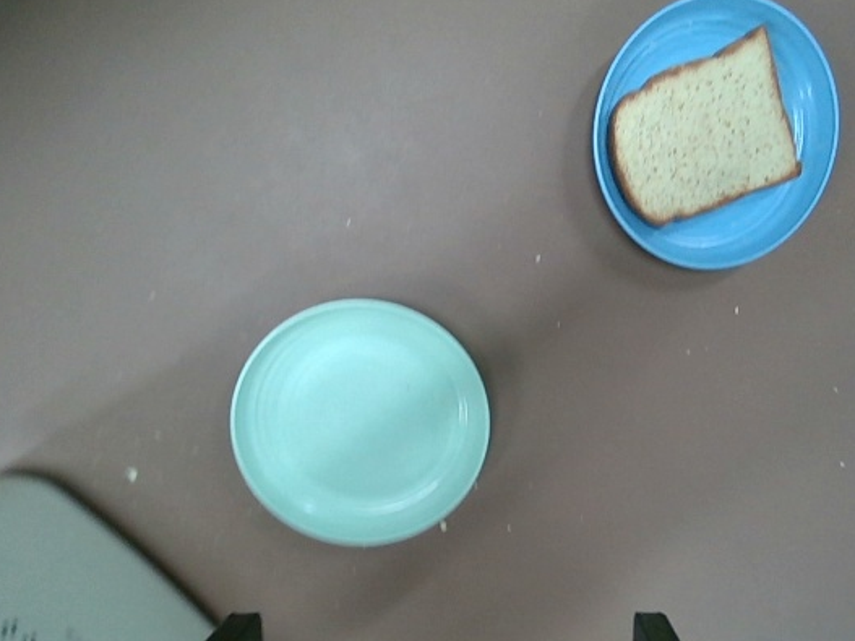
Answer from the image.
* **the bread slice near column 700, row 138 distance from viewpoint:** 47.4 cm
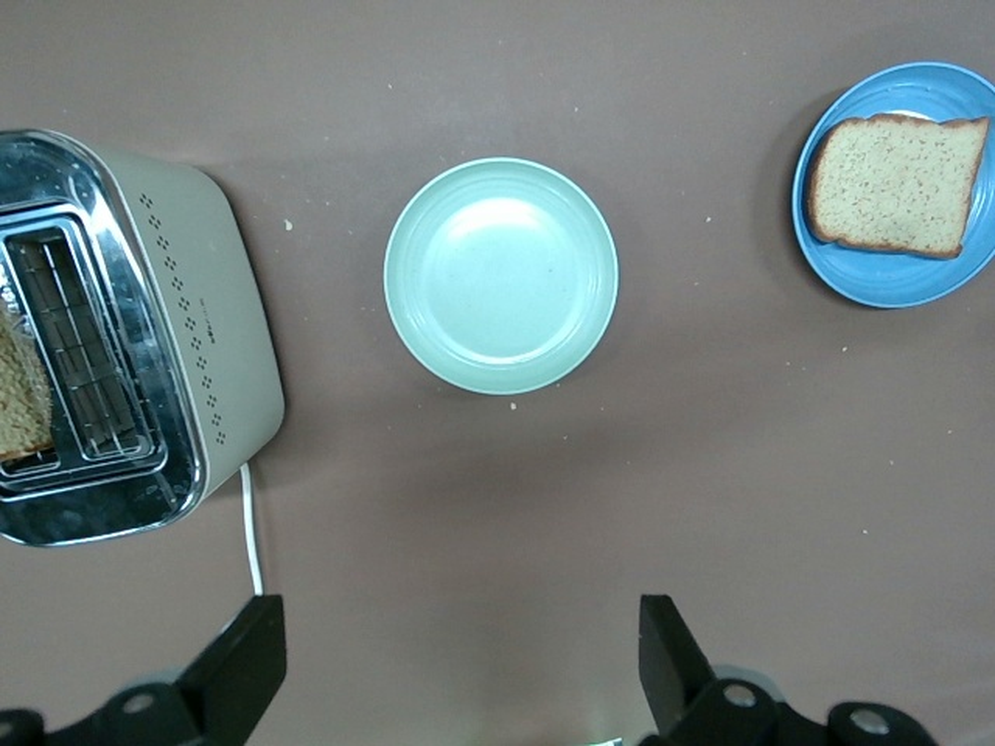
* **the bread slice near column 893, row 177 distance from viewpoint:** 50.1 cm
